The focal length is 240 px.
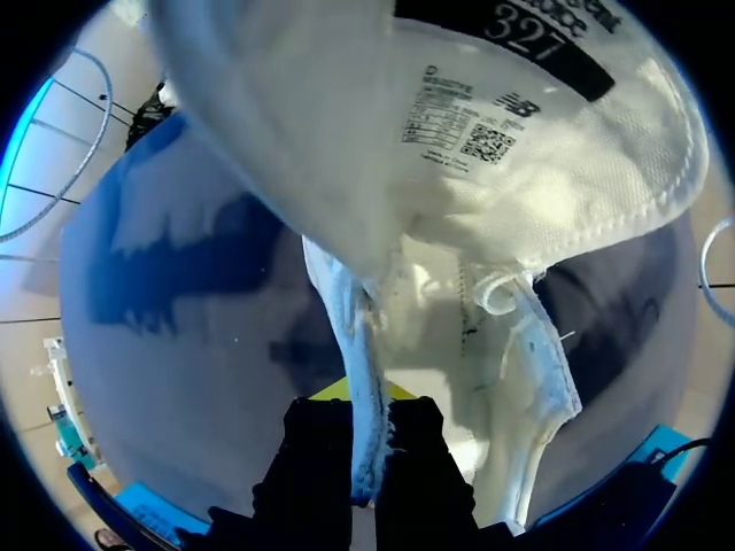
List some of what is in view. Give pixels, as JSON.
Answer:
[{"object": "tongue", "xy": [459, 137]}]

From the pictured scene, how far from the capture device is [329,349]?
0.170 m

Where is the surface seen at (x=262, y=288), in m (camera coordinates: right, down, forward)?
(-0.079, 0.006, 0.176)

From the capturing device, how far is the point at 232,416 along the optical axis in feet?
0.579

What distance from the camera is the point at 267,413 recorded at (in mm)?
173

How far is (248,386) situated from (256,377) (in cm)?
1.4

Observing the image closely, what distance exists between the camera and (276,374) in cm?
17.3

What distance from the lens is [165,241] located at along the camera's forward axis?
18.7 cm

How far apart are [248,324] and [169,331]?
0.108 metres

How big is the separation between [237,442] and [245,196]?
0.232 metres

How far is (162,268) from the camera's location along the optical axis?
18.7 cm

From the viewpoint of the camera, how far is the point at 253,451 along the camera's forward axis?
174 millimetres

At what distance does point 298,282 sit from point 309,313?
2.4 centimetres

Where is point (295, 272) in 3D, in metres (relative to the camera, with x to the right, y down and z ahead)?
(-0.051, -0.006, 0.174)

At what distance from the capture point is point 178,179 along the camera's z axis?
0.188 meters
